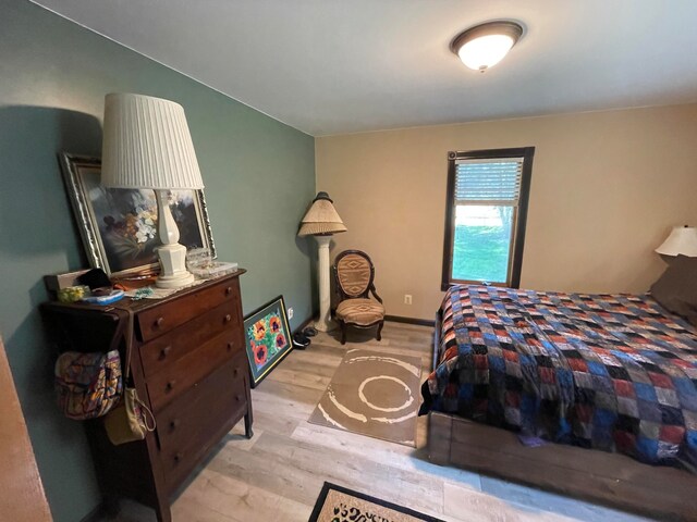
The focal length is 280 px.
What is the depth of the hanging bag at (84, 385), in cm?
106.2
